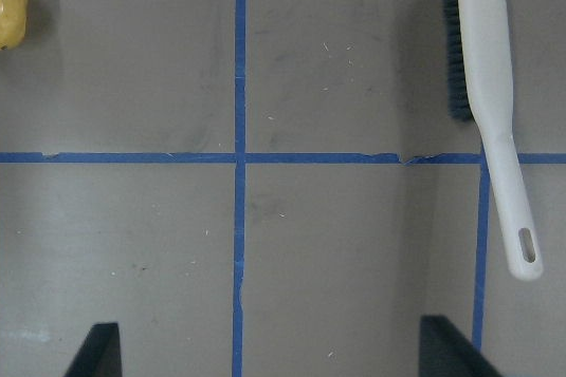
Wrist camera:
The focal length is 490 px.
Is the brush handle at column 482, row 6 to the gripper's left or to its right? Compared with the jaws, the brush handle at column 482, row 6 is off to the right.
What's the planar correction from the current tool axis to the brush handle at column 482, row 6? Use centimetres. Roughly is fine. Aligning the claw with the brush handle at column 482, row 6 in the end effector's frame takes 20 cm right and 15 cm up.
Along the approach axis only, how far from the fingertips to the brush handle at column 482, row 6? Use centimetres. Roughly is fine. Counting only the direction the gripper points, the brush handle at column 482, row 6 is ahead of the jaw tips by 27 cm.
